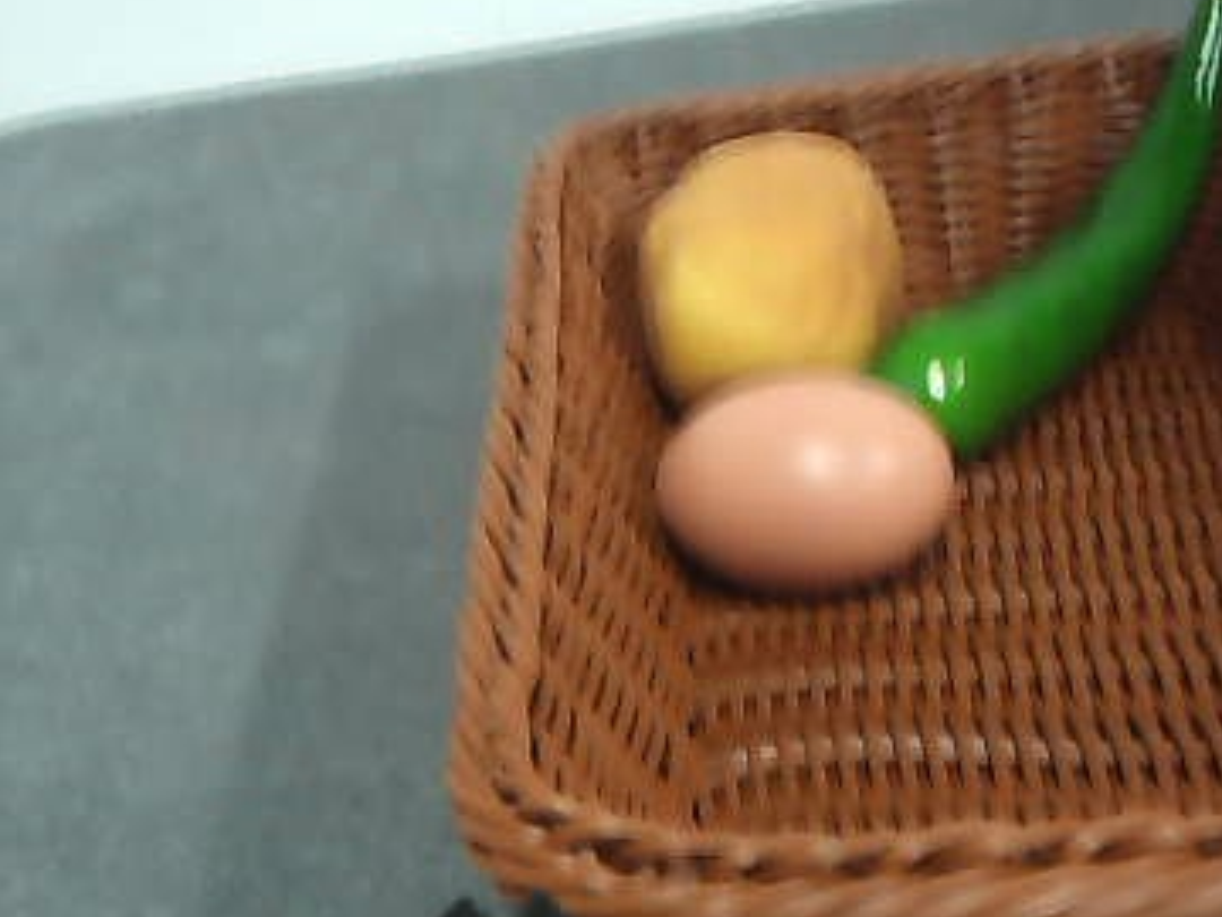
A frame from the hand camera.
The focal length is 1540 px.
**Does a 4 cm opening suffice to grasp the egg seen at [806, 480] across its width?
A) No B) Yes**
A)

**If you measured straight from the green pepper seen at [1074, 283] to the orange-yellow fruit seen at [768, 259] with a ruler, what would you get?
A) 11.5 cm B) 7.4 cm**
B)

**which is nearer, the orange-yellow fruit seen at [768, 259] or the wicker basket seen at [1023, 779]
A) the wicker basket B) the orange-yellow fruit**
A)

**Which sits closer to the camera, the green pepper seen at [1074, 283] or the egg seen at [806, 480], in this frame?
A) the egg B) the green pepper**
A)

